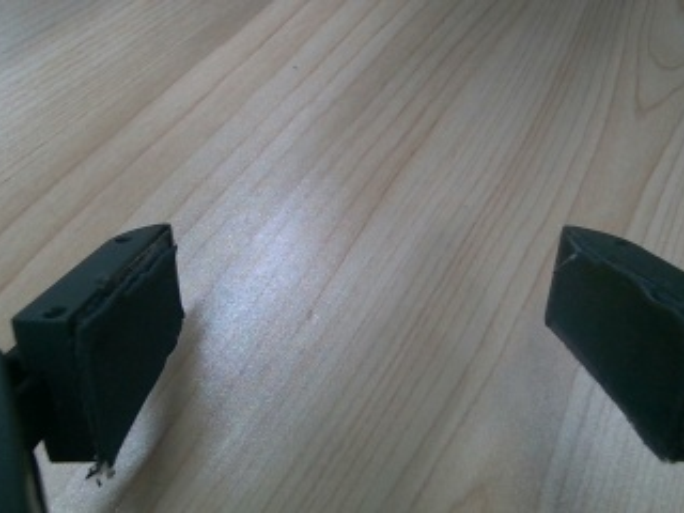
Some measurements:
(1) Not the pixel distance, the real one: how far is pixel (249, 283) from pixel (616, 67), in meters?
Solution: 0.159 m.
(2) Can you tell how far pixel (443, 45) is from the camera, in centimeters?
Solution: 16.7 cm.
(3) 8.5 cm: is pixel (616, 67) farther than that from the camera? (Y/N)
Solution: Y.
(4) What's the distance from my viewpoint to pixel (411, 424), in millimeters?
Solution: 108 mm.
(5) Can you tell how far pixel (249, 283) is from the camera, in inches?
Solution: 4.7 in.
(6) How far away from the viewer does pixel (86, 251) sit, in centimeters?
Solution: 11.6 cm.
